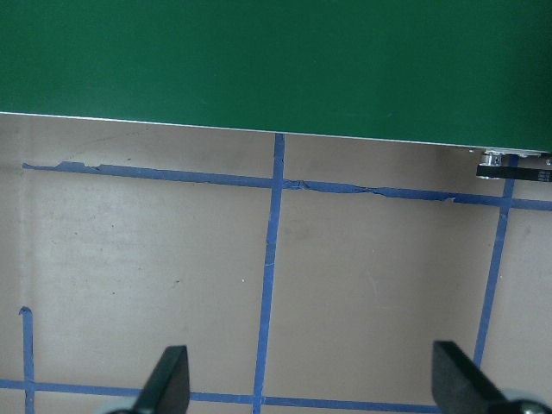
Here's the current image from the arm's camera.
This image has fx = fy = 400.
> how far away is the surface at column 118, row 150 from the surface at column 446, row 122
(in mm) Tell me briefly.
Roughly 303mm.
> What's the distance to the surface at column 446, row 122 from the camera position? (in mm) Tell me briefly.
Looks like 329mm.
> Depth ordering question: the surface at column 418, row 131 in front of the surface at column 128, row 395 relative to the camera? Return a boolean.
True
> Guess how far the surface at column 118, row 150 is from the lens. (in mm) Answer in a sentence.
I'd estimate 396mm.
> How far away does the surface at column 104, row 362 sit from the point where this was shot? (in mm) Answer in a sentence.
The surface at column 104, row 362 sits about 433mm away.
> Kindly provide the distance between the surface at column 116, row 107 and the surface at column 128, row 395. (in mm) Tell me briefly.
Roughly 313mm in a straight line.
> Give me the direct distance from the surface at column 435, row 96 to the surface at column 104, row 362. (in mm) Answer in a sentence.
They're about 422mm apart.
